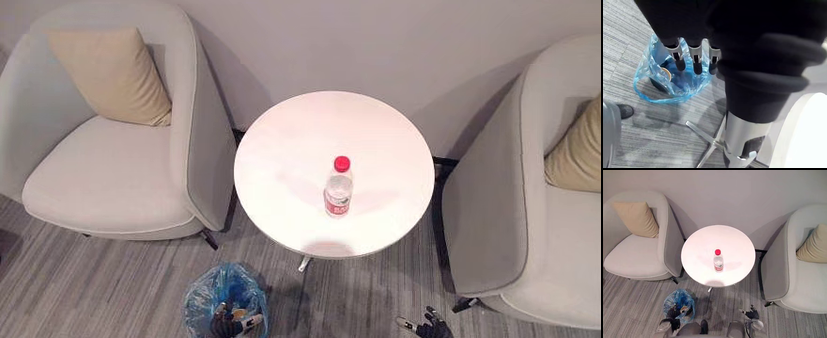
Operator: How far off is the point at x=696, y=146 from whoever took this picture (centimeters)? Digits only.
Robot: 64.9
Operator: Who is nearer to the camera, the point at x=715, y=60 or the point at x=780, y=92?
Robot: point at x=780, y=92
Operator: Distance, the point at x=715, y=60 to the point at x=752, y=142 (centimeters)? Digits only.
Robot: 10.8
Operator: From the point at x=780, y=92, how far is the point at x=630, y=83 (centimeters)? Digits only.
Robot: 60.8
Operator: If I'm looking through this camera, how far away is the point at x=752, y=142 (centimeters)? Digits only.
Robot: 7.9
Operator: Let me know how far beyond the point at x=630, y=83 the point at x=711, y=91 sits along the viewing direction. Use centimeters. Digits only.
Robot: 23.8
